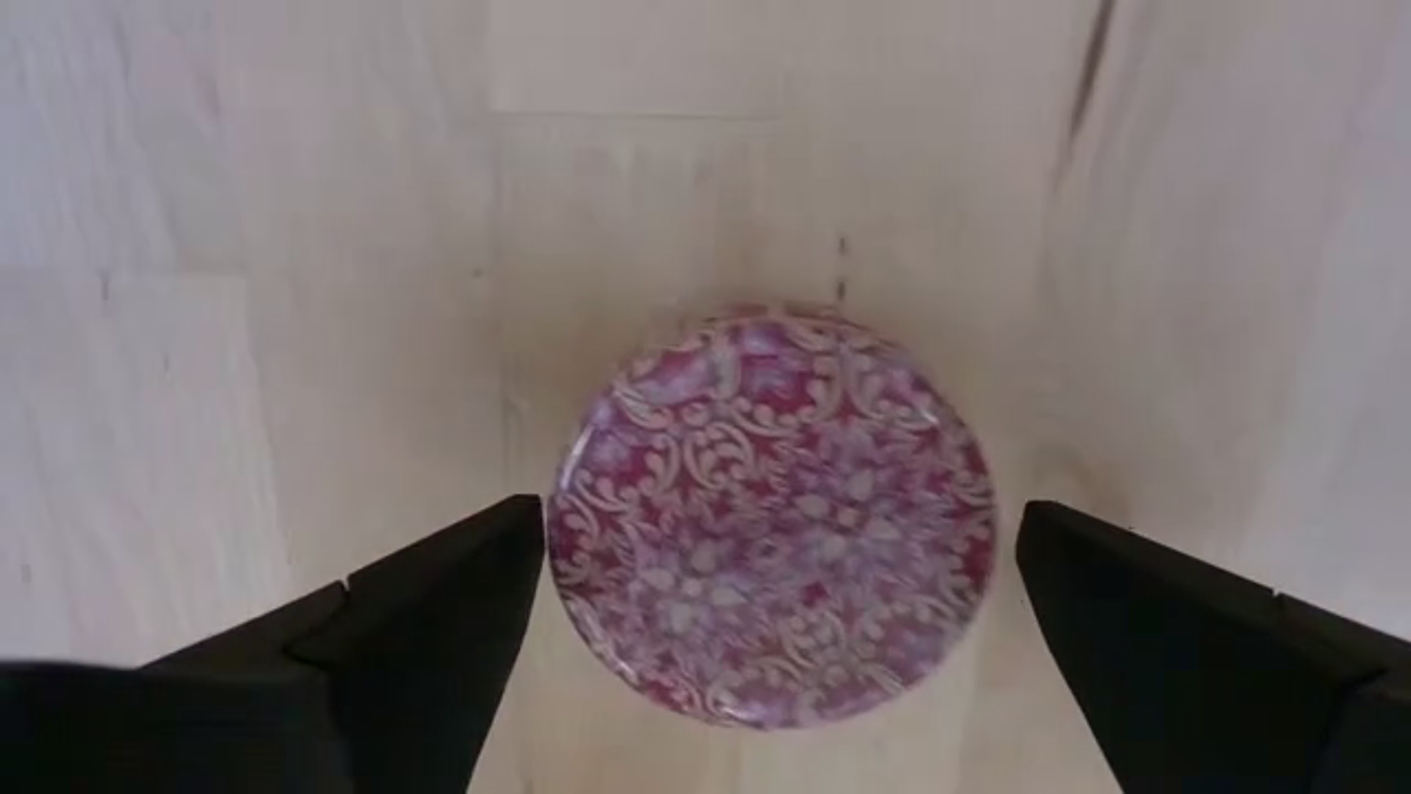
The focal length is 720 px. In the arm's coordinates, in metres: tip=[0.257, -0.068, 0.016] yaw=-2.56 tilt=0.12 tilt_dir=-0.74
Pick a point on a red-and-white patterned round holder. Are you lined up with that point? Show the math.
Red-and-white patterned round holder: at (770, 519)
Spot straight below the gripper: (777, 529)
Error right in the image ≈ -0.002 m
Error up in the image ≈ 0.007 m
Image right, in the arm's axes = (cos(yaw), sin(yaw)) = (cos(-2.56), sin(-2.56)) = (-0.836, -0.549)
Image up, in the arm's axes = (-sin(yaw), cos(yaw)) = (0.549, -0.836)
Move = error right · image right + error up · image up = -0.002 · (-0.836, -0.549) + 0.007 · (0.549, -0.836) = (0.006, -0.005) m
New position = tip + move = (0.257, -0.068) + (0.006, -0.005) = (0.263, -0.073) m
Length of the move = √(0.006² + (-0.005)²) = 0.008 m
Lined up (within 0.02 m)? 0.008 < 0.02, so yes
